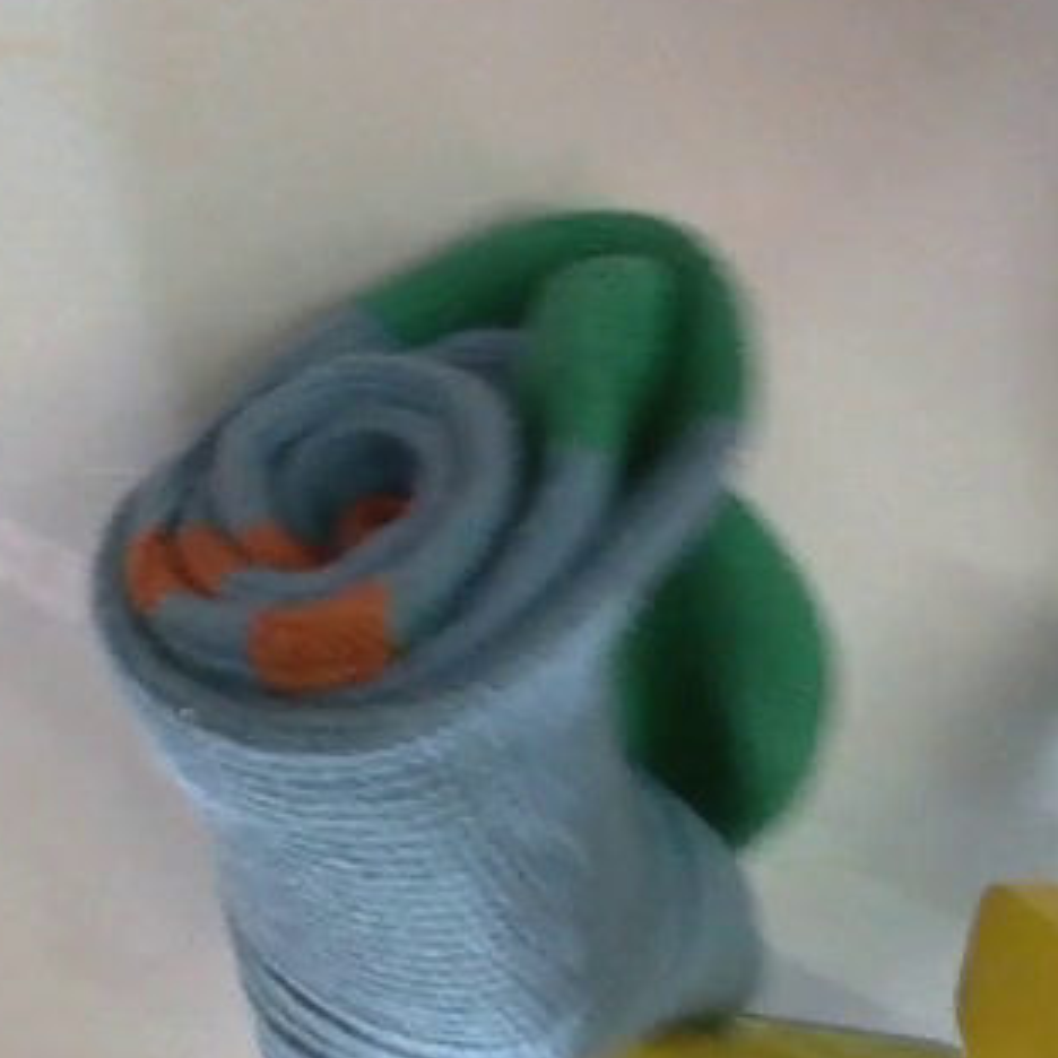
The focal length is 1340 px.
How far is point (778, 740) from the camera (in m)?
0.154
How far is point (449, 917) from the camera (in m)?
0.118
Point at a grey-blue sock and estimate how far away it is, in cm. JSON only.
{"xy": [432, 771], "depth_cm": 10.9}
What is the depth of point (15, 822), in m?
0.165
